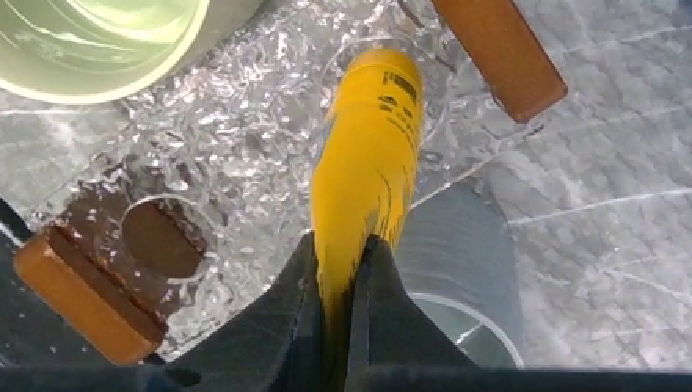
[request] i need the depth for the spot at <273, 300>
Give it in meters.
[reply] About 0.103 m
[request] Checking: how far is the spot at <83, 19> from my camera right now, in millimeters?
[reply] About 258 mm
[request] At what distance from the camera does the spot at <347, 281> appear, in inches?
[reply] About 4.5 in
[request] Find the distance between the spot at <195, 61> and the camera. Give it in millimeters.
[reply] About 221 mm
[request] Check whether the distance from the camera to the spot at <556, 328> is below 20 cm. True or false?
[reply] False
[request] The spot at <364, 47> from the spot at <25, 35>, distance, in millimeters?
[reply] About 110 mm
